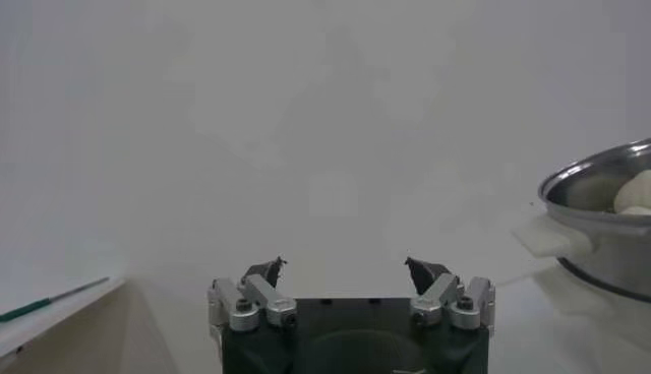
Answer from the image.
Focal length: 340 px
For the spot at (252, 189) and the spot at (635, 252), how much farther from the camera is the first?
The spot at (252, 189) is farther from the camera than the spot at (635, 252) by 32.8 cm.

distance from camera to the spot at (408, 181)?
The camera is separated from the spot at (408, 181) by 59.4 cm.

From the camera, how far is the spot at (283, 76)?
The spot at (283, 76) is at a depth of 56.3 cm.

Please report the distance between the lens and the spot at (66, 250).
The camera's distance to the spot at (66, 250) comes out to 60.8 cm.

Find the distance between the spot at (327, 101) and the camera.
The depth of the spot at (327, 101) is 56.9 cm.

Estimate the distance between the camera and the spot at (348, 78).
From the viewpoint of this photo, the spot at (348, 78) is 56.3 cm away.

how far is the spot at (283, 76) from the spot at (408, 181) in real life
Going straight from the spot at (408, 181) to the spot at (283, 76) covers 28.2 cm.

